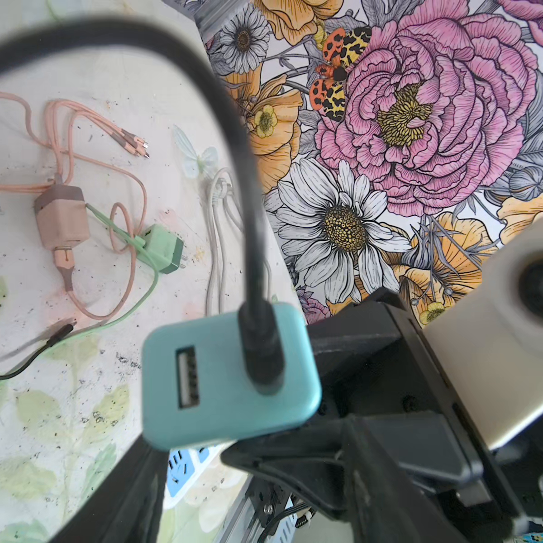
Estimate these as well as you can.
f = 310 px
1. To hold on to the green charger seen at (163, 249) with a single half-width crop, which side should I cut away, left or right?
right
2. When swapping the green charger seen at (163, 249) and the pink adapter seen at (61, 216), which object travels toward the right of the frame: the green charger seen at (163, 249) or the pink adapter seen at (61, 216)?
the pink adapter
